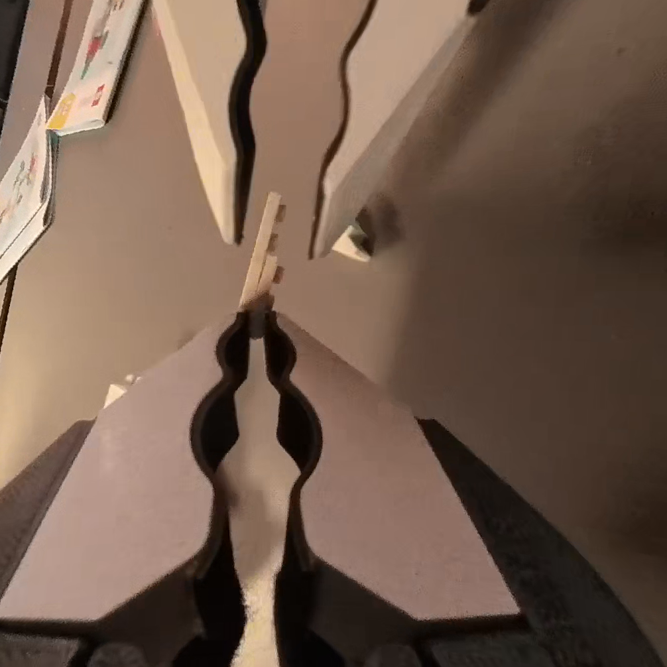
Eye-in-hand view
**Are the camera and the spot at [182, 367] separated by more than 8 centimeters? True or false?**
True.

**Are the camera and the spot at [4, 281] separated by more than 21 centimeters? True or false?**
True.

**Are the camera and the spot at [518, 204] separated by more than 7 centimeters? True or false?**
True.

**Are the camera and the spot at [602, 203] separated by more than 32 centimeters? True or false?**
False.

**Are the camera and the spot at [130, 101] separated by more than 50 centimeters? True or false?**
False.

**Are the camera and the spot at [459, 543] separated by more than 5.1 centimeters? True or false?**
True.

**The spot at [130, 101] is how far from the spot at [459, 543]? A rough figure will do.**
Estimated: 38 centimeters.

